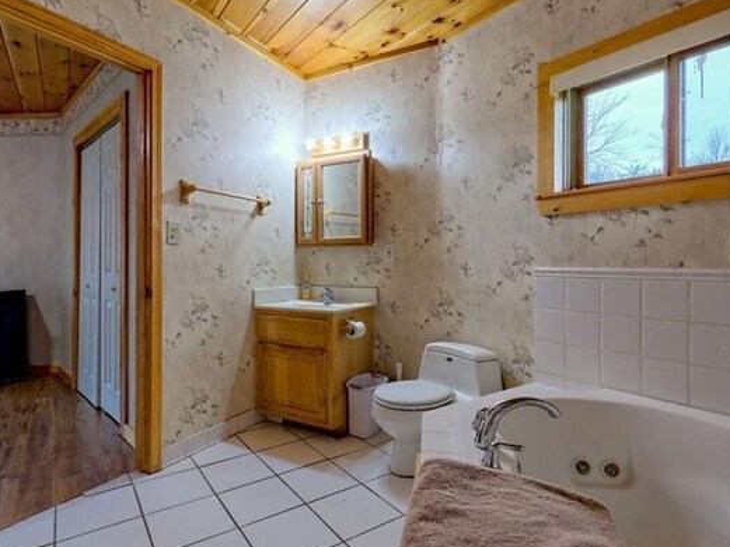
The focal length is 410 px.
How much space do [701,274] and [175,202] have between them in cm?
222

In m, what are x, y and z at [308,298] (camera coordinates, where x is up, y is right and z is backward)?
(-0.17, -0.39, -2.81)

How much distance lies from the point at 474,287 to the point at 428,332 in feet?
1.30

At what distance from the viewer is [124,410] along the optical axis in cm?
227

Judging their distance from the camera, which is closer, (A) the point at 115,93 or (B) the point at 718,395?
(B) the point at 718,395

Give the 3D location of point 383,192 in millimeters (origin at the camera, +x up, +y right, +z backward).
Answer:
(510, 109, -2583)

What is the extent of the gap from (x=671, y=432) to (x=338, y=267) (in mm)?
1867

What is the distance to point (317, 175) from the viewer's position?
2715mm

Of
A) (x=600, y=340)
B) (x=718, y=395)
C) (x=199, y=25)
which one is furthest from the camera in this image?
(x=199, y=25)

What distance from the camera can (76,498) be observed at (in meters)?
1.66

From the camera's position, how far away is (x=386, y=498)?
174 centimetres

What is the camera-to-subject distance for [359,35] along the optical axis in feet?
7.81

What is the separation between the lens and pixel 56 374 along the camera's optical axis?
11.5 feet

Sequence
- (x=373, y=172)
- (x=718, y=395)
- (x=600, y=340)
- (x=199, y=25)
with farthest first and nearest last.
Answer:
(x=373, y=172), (x=199, y=25), (x=600, y=340), (x=718, y=395)

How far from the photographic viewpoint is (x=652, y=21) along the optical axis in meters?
1.63

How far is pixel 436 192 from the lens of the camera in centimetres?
238

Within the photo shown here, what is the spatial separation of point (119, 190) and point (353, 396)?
1845 mm

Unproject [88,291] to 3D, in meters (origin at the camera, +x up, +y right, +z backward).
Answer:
(-0.13, -2.03, -2.93)

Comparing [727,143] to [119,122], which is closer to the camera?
[727,143]

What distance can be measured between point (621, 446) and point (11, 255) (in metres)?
4.64

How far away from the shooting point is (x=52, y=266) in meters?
3.60

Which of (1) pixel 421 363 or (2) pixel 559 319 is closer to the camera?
(2) pixel 559 319

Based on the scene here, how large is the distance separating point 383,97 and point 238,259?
135cm
